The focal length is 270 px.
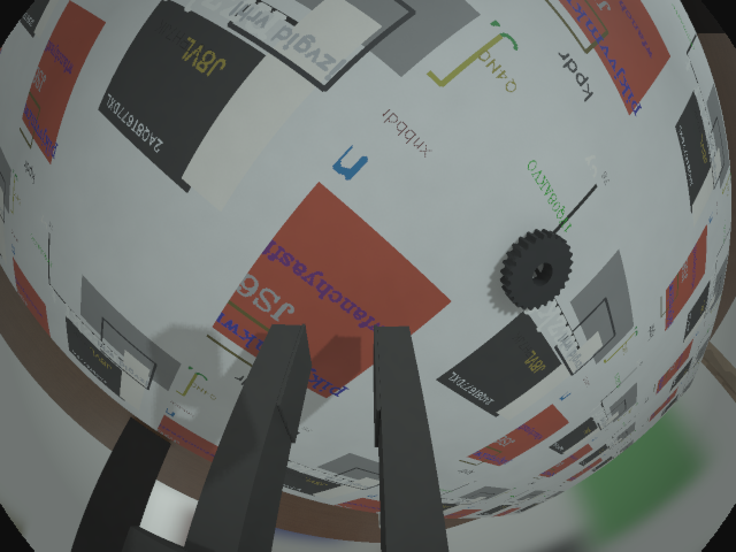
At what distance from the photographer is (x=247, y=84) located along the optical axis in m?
0.072

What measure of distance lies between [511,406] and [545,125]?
17.6 centimetres

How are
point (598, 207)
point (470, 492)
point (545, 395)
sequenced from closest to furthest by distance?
point (598, 207), point (545, 395), point (470, 492)

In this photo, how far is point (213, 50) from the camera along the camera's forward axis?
6.3 cm

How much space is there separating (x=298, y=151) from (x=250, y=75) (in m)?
0.036

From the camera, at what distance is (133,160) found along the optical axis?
7.9cm

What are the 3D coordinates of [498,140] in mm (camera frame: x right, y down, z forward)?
(49, -51, 84)

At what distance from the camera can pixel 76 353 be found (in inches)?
5.30

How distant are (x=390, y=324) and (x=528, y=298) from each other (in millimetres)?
65

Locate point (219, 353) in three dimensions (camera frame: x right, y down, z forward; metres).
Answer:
(-0.081, 0.042, 0.126)

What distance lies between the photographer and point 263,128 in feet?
0.263

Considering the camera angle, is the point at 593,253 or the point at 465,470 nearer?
the point at 593,253

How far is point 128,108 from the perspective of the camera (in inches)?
2.65

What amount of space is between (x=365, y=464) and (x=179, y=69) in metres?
0.277

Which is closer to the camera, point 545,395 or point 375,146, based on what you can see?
point 375,146

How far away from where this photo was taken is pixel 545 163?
8.7 cm

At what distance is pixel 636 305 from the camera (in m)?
0.125

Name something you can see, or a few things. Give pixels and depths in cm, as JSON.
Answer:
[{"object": "gear", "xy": [526, 265], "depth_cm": 9.9}]
